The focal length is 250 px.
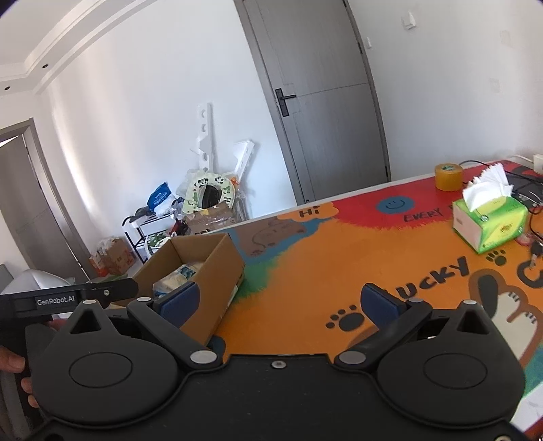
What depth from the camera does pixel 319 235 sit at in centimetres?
54.6

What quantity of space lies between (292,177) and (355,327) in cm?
186.4

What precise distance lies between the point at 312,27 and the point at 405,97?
0.943 m

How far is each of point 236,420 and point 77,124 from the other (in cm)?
287.3

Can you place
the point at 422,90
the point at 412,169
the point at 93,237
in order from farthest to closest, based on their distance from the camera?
the point at 93,237
the point at 412,169
the point at 422,90

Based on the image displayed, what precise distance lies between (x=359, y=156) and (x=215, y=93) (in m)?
1.296

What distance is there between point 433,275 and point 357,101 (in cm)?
185.7

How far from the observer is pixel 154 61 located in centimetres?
161.4

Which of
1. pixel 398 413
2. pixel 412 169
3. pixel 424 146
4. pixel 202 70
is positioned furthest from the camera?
pixel 202 70

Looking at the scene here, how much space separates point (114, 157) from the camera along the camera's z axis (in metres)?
1.987

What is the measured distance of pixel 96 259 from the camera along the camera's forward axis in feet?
7.335

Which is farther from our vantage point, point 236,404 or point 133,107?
point 133,107

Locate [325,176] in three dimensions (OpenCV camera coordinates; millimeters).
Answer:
(398, -400, 2104)

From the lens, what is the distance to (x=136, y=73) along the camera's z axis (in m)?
1.648

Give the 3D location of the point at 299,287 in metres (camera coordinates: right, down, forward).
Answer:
(0.035, 0.107, 0.421)

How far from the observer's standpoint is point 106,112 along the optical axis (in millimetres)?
1782

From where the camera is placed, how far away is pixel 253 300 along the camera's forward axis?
0.425 meters

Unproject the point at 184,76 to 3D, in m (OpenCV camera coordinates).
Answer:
(-0.760, -1.195, 1.698)

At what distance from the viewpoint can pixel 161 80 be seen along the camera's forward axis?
170.0cm

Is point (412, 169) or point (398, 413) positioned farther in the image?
point (412, 169)

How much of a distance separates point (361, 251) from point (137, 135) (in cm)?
218.7

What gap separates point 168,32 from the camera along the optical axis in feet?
4.930

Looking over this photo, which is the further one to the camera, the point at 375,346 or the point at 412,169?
the point at 412,169
